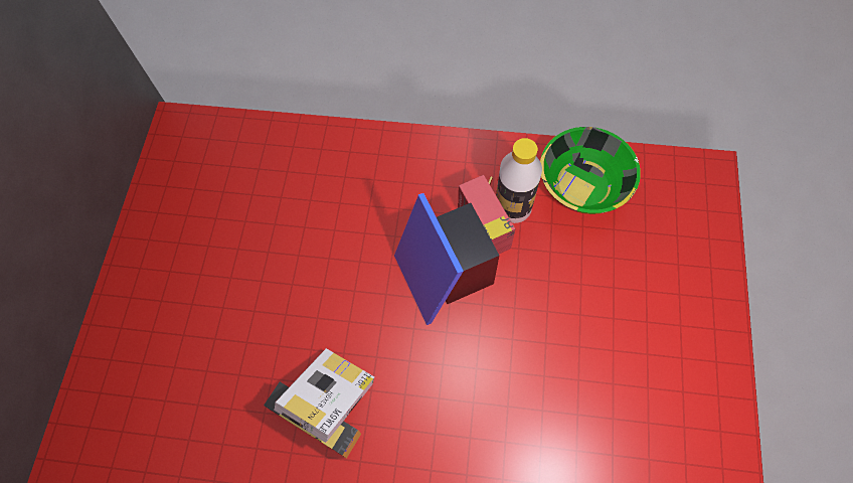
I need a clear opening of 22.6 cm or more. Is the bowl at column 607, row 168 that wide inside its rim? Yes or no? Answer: No
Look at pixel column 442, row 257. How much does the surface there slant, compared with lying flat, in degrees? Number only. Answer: 73
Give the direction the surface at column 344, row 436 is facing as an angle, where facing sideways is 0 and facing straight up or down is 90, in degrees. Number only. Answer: 90
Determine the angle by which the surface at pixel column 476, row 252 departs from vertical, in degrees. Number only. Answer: 90
